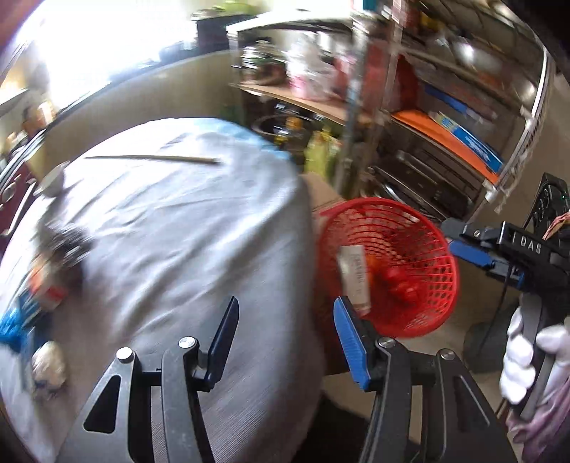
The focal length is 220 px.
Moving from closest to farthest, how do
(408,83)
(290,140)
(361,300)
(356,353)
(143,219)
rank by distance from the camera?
(356,353)
(143,219)
(361,300)
(408,83)
(290,140)

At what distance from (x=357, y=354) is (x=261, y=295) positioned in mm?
133

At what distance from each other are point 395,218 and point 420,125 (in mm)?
254

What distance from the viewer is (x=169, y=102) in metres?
1.07

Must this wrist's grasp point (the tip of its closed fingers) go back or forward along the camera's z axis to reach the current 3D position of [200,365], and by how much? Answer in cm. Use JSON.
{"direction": "back", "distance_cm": 6.4}

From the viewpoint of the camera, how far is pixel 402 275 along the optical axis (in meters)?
0.37

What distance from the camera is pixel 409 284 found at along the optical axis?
1.170ft

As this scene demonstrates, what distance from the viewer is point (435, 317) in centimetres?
24.4

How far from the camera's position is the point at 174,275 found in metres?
0.21

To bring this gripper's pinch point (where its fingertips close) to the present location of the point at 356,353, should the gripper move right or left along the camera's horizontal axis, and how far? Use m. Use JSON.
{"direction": "right", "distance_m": 0.029}

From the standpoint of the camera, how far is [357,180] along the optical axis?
0.60 m

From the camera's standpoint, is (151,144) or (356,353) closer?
(356,353)

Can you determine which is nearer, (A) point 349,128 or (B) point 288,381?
(B) point 288,381

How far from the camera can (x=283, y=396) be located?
15.0 cm

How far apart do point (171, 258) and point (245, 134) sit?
0.947ft

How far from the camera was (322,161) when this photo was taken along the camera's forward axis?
27.21 inches

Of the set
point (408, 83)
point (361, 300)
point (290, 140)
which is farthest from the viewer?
point (290, 140)

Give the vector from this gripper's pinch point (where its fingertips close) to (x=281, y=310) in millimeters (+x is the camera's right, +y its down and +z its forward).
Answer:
(-2, 24, 59)

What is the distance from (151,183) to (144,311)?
0.22 metres

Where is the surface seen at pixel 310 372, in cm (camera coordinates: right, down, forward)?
(2.4, 12.0, 17.9)

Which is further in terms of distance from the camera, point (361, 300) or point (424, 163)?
point (424, 163)

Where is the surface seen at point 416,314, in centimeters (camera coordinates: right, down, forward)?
(23.1, 12.2, 31.9)

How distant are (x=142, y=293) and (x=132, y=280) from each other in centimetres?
2.5

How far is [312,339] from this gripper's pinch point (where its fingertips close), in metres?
0.09

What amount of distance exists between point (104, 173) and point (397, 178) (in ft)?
2.33

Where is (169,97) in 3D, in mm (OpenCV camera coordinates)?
(-755, -964, 1042)

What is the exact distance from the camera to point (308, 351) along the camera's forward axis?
184mm
